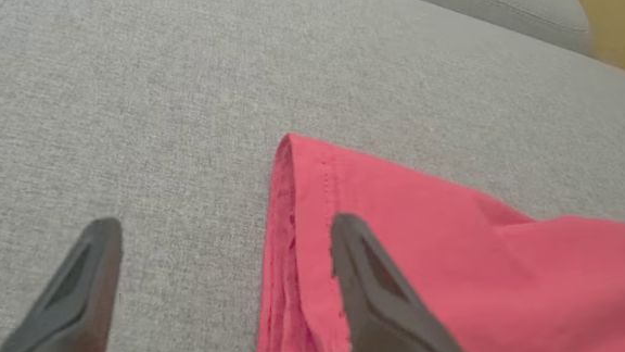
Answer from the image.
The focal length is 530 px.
Is the spot at pixel (250, 213) at a shallower depth than the spot at pixel (365, 36)? Reply YES or NO.
YES.

In terms of distance from the camera, by what margin does the spot at pixel (509, 50) exceed the spot at pixel (462, 162)?
13.9 centimeters.

What's the distance to the spot at pixel (214, 67) from the camera position?
24.8 centimeters.

Find the distance between the spot at pixel (129, 164) and the camera.
19.0 centimeters.

Give an estimate of the distance between the spot at pixel (462, 162) and the spot at pixel (250, 213).
12.2 centimeters.

Tell me the distance between the camera and the spot at pixel (541, 54).
43.9 centimeters.

How much is the distance from the spot at pixel (365, 36) to the spot at pixel (509, 50)?
13.6 centimeters.

